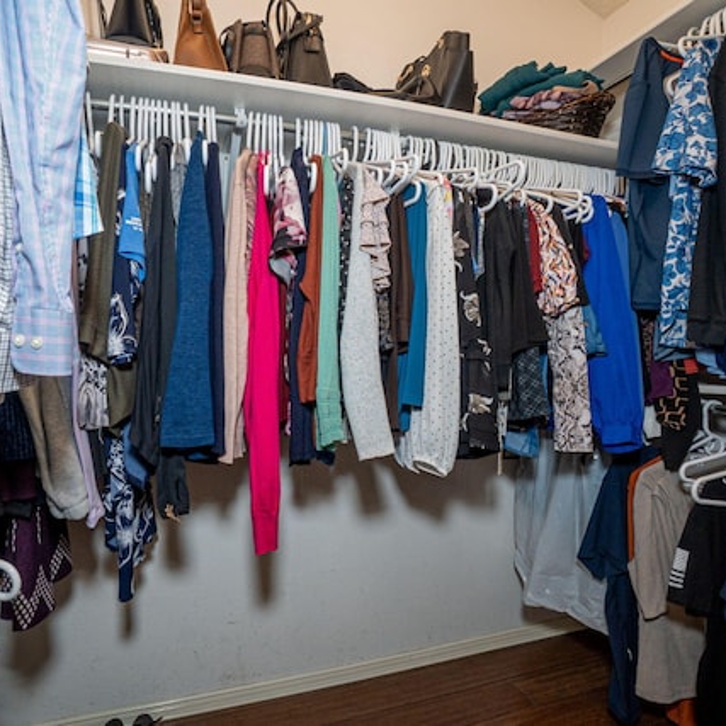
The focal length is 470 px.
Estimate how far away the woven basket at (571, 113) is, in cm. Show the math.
Opposite edges: (516, 111), (611, 111)
Physical size ~ 29.1 cm
Apparent size = 611 - 516 = 95 px
Distance = focal length * physical size / apparent size = 470 * 29.1 / 95 = 144.0 cm
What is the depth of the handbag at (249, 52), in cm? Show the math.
Opposite edges: (221, 46), (275, 46)
Physical size ~ 14.4 cm
Apparent size = 275 - 221 = 54 px
Distance = focal length * physical size / apparent size = 470 * 14.4 / 54 = 125.3 cm
